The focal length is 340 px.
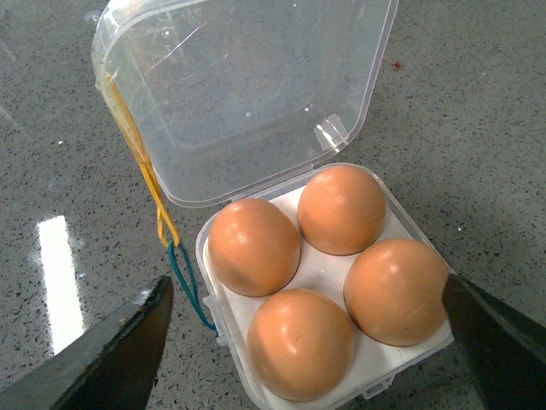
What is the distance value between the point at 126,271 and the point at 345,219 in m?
0.132

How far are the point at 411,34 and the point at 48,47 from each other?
35.8 centimetres

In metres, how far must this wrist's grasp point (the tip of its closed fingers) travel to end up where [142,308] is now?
0.044

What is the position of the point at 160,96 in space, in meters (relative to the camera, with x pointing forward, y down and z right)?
(0.141, -0.047, -0.047)

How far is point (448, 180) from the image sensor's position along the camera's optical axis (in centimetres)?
22.0

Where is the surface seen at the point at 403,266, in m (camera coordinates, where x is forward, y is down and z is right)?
(0.129, 0.022, 0.049)

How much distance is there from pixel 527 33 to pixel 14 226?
0.439 metres

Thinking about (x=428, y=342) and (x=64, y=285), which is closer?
(x=428, y=342)

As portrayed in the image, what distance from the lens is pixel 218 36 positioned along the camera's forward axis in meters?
0.141

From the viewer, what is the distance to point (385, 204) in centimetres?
16.1

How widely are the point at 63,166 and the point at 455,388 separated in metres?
0.282

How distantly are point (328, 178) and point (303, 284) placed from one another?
0.165 feet

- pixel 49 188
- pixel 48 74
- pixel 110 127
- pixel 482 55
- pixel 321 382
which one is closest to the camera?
pixel 321 382

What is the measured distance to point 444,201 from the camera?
0.695 feet

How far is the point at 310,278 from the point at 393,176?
4.16 inches

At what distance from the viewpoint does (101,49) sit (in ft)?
0.309

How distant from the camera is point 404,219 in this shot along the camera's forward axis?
164mm

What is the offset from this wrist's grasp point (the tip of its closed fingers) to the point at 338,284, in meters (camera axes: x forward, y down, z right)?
(0.057, 0.013, 0.022)

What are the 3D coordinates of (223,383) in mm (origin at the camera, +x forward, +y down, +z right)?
(165, 85, -24)

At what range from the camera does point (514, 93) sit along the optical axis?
10.23 inches

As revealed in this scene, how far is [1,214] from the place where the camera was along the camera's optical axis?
0.229 m

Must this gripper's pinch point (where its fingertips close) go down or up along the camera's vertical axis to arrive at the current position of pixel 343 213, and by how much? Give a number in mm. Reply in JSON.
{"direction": "up", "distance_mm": 21}

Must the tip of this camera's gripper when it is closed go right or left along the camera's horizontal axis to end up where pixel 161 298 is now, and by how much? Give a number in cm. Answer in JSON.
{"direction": "left", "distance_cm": 3.8}

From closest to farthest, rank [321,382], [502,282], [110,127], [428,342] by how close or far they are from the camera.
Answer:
[321,382] → [428,342] → [502,282] → [110,127]

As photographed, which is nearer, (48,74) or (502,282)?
(502,282)

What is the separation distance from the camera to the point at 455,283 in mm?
96

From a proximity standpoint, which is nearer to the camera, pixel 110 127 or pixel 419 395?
pixel 419 395
